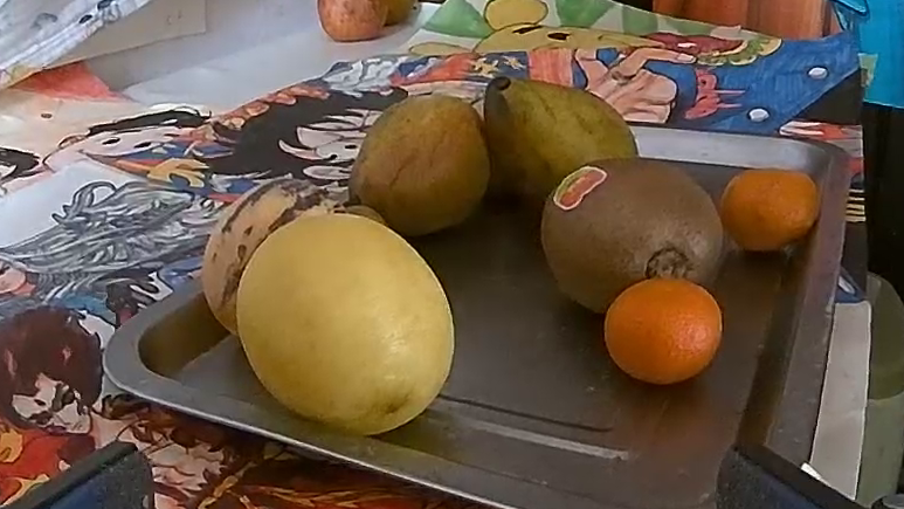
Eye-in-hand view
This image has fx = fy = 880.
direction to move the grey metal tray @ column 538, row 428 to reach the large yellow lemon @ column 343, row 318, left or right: left
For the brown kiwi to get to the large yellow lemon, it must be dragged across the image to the left.
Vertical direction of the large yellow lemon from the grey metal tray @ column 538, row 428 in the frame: up
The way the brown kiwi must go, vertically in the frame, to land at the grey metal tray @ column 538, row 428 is down.
